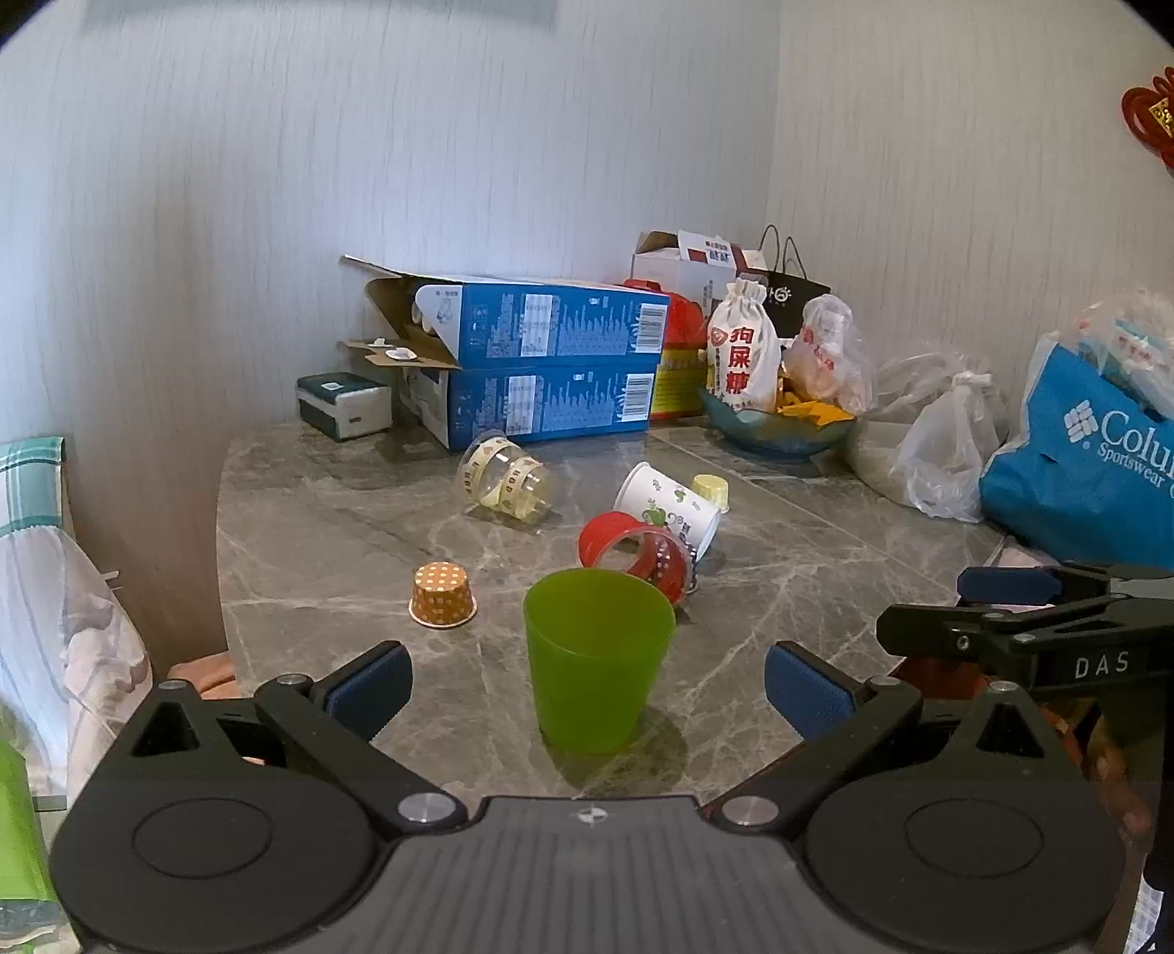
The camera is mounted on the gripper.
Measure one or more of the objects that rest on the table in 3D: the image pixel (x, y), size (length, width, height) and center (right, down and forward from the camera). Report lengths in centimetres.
- green plastic cup: [598, 639], [7.3, 6.3, 8.2], [0.3, 10.4, 27.9] cm

